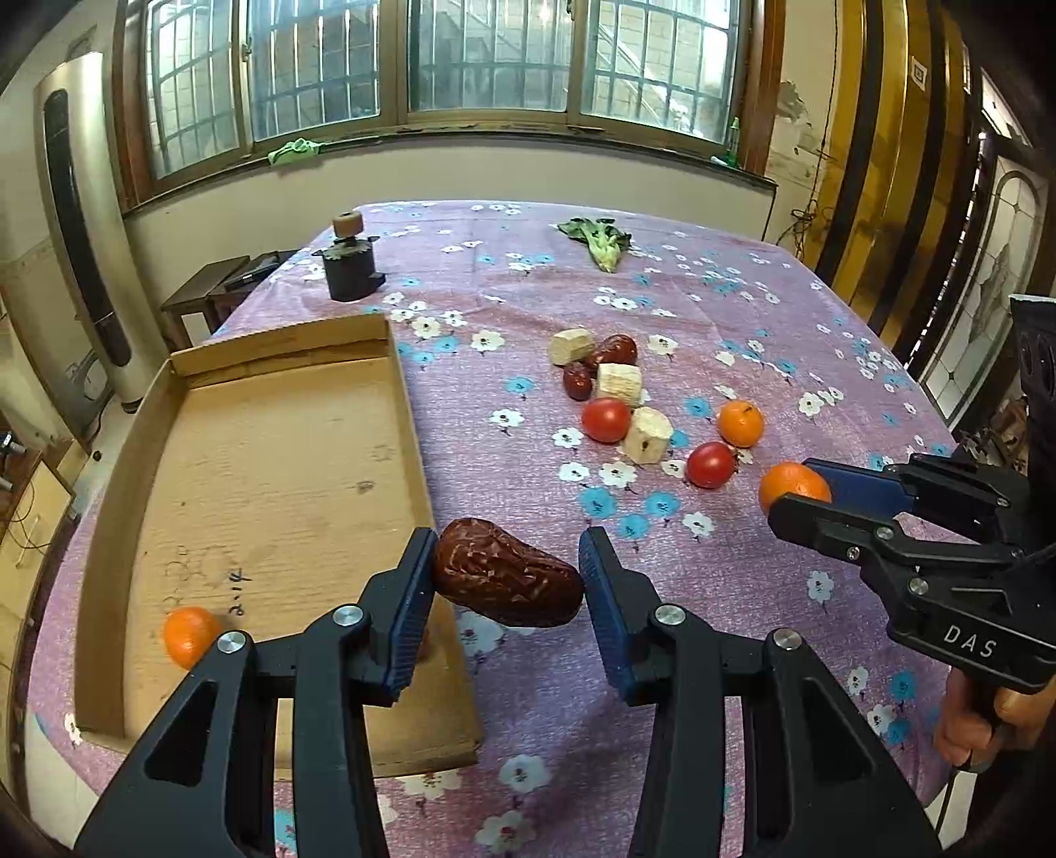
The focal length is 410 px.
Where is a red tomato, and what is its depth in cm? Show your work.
Location: (606, 418)
Edge pixels: (582, 410), (628, 428)
Apparent span = √((628 − 582)² + (428 − 410)²) = 49 px
Physical span ≈ 3.2 cm
Distance = focal length × physical span / apparent span = 410 × 3.2 / 49 = 26.8 cm
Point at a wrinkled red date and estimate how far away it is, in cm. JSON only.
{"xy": [486, 570], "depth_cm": 10.3}
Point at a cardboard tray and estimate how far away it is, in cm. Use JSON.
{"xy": [269, 462], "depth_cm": 23.4}
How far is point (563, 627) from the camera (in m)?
0.181
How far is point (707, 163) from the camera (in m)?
1.054
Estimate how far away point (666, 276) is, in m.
0.471
